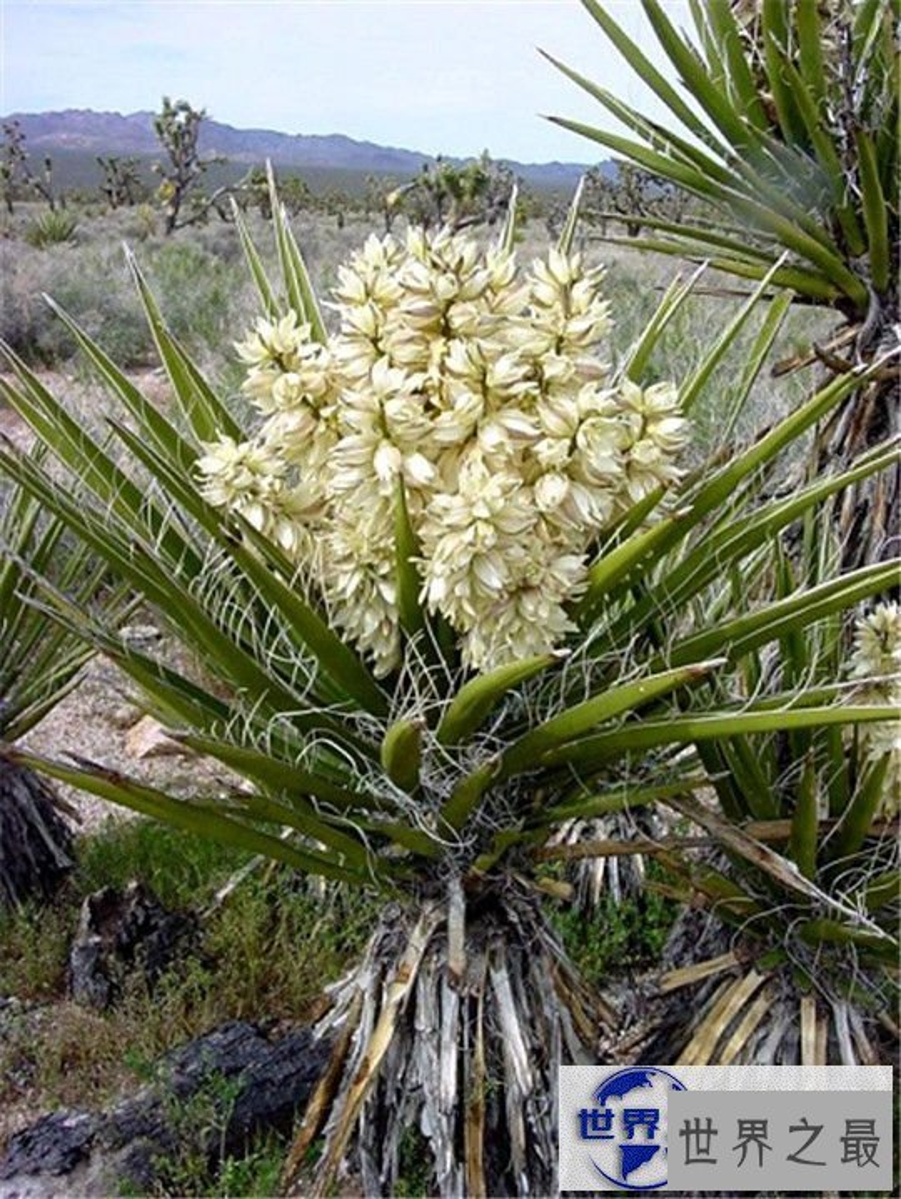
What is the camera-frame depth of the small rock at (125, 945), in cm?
275.4
